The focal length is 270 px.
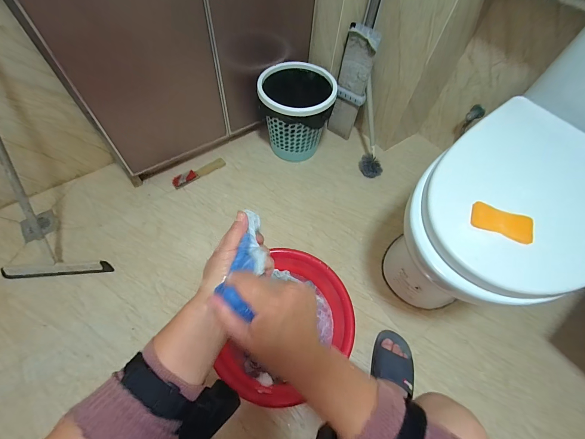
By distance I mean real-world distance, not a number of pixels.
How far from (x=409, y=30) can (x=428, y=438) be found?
99.8cm

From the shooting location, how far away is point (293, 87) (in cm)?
99.0

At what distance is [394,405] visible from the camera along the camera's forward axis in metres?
0.254

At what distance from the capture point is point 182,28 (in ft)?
2.812

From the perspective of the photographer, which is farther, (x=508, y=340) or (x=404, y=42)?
(x=404, y=42)

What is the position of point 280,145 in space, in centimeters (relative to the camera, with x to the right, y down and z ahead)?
(-4.5, -28.2, 102.7)

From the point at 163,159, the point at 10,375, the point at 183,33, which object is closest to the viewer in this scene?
the point at 10,375

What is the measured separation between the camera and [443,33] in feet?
2.509

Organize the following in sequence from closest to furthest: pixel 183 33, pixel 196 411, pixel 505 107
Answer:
pixel 196 411
pixel 505 107
pixel 183 33

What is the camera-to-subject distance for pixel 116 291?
80.3cm

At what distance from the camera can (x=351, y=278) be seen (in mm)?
851

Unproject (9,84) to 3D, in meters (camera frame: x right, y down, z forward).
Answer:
(-0.761, -0.363, 0.728)

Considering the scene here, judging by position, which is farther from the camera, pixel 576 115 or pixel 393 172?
pixel 393 172

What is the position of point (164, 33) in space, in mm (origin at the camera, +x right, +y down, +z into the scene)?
(-390, -567, 822)

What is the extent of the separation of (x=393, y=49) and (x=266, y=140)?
1.822 feet

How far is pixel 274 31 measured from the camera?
38.15 inches

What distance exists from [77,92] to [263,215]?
0.601m

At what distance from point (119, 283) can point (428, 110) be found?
1.273m

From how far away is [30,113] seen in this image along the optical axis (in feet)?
2.615

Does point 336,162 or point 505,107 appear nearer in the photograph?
point 505,107

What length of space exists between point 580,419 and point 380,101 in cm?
109.5

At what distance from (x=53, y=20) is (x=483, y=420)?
4.523ft

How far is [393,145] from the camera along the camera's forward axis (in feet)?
3.755
